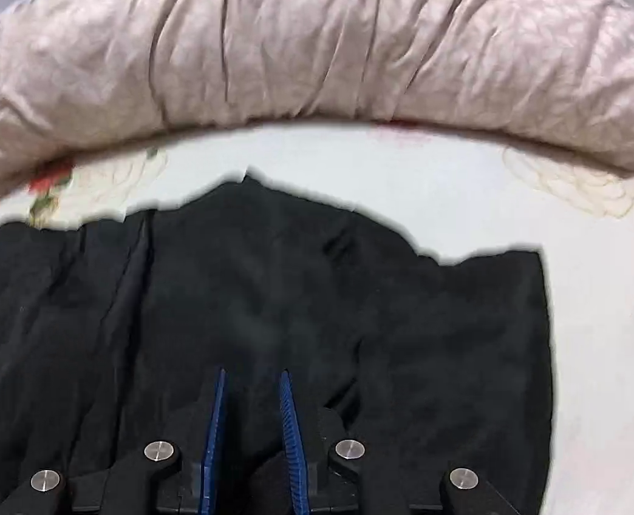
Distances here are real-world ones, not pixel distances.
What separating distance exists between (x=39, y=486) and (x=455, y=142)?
45.9 cm

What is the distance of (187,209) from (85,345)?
0.338 ft

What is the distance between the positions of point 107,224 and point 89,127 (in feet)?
1.113

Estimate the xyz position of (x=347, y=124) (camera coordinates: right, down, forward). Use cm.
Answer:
(4.3, -16.9, 45.8)

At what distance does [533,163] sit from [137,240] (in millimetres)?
402

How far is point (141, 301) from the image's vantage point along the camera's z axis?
16.6cm

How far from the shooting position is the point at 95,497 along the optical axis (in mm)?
54

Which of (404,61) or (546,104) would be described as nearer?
(546,104)

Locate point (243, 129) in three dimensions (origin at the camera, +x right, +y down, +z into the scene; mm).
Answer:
(-94, -175, 480)

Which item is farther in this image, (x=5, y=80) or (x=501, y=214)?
(x=5, y=80)

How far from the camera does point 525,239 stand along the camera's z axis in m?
0.289

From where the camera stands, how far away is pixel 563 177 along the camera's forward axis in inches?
13.51

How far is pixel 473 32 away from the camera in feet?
1.144

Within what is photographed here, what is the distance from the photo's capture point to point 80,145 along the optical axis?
1.559ft

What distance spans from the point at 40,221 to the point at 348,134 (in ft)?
1.339

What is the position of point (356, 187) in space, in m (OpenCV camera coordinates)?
(0.039, -0.067, 0.357)

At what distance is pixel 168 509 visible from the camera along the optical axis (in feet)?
0.179

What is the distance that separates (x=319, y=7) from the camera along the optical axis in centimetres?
36.8

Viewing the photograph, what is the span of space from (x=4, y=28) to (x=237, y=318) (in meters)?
0.629

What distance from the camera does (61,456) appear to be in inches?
4.19

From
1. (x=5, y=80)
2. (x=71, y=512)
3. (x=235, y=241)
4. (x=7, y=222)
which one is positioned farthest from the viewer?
(x=5, y=80)

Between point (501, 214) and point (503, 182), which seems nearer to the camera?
point (501, 214)

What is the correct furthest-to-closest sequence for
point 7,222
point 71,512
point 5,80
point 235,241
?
1. point 5,80
2. point 7,222
3. point 235,241
4. point 71,512
